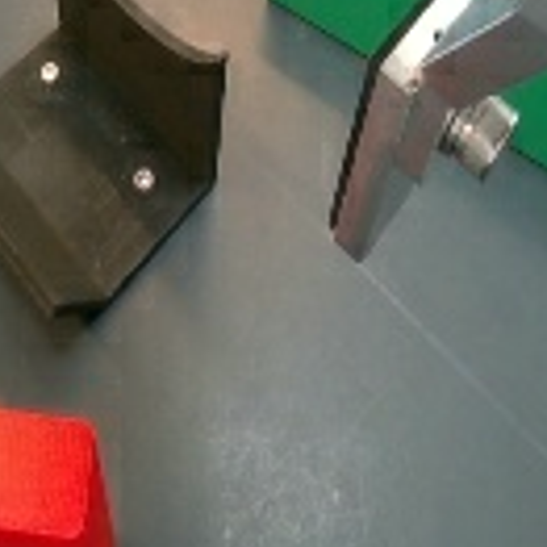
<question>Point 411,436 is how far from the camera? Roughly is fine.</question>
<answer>Maybe 31 cm.</answer>
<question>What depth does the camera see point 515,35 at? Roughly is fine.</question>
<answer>10 cm, roughly.</answer>
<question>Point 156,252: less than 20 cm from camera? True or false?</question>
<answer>false</answer>
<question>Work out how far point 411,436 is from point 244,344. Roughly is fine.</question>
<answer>Around 8 cm.</answer>
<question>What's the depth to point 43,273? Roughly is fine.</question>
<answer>Looks like 27 cm.</answer>
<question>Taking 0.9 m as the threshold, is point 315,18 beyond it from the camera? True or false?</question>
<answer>false</answer>
